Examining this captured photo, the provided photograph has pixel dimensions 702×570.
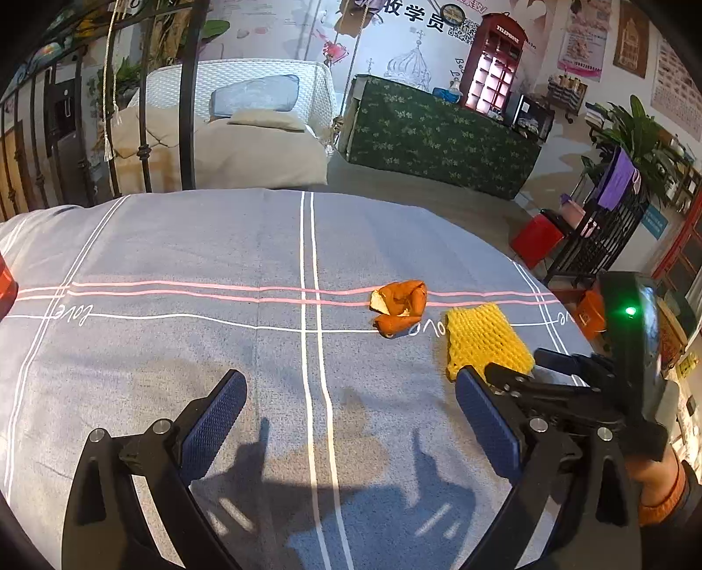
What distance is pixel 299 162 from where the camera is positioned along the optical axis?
1.01 meters

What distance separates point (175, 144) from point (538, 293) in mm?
1425

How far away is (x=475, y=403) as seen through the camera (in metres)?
0.09

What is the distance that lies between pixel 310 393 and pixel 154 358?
127 millimetres

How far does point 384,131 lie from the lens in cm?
177.8

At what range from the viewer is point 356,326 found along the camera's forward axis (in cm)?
23.4

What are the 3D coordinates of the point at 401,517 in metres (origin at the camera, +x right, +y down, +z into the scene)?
(0.031, 0.143, 0.127)

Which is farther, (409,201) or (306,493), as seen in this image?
(409,201)

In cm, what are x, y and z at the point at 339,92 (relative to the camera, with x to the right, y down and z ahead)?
(-11.3, -173.2, 181.9)

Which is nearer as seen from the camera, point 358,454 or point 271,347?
point 358,454

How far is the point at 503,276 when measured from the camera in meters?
0.33

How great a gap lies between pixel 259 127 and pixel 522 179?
257.9 cm

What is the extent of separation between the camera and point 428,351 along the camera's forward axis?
0.757 ft

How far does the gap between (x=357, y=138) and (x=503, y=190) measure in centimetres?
160.7

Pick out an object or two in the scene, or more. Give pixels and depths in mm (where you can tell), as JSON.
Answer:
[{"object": "green-covered counter", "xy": [439, 136], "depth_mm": 1843}, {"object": "black railing", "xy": [35, 159]}, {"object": "net", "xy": [483, 338]}, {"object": "peel", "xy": [399, 307], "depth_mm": 243}]

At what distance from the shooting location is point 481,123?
70.60 inches

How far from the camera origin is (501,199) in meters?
2.37
